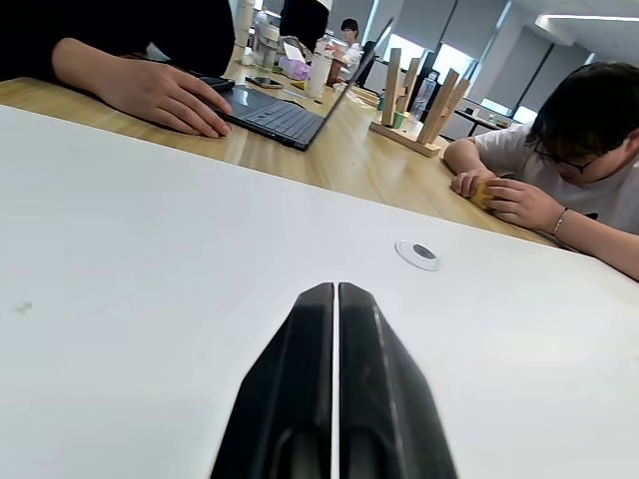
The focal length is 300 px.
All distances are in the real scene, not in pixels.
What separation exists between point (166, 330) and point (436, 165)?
792 millimetres

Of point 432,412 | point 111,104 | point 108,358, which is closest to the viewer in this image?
point 432,412

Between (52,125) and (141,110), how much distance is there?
4.63 inches

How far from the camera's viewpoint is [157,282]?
0.657ft

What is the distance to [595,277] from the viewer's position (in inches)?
19.00

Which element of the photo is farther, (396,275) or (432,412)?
(396,275)

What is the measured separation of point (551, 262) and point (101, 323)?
1.841ft

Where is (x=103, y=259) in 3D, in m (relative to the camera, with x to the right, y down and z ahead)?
(-0.146, -0.001, 0.200)

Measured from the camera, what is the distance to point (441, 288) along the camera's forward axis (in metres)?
0.303

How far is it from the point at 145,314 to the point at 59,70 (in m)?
0.426

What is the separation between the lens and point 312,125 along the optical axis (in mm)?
639

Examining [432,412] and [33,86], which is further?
[33,86]

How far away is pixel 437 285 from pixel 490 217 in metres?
0.368

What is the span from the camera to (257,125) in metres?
0.506

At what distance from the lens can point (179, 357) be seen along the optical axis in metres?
0.168

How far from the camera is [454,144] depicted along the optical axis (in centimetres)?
80.5

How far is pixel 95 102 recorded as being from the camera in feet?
1.293

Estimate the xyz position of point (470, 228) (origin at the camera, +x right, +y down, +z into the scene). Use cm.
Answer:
(22.6, -5.2, 47.0)

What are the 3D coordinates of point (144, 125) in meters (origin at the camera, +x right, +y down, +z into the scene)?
(-0.234, -0.176, 0.391)

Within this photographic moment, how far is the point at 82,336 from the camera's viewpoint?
0.518 ft

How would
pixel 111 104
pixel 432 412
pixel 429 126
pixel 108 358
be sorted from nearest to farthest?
pixel 432 412 < pixel 108 358 < pixel 111 104 < pixel 429 126

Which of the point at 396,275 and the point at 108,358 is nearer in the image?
the point at 108,358

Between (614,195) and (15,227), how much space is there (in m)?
0.884
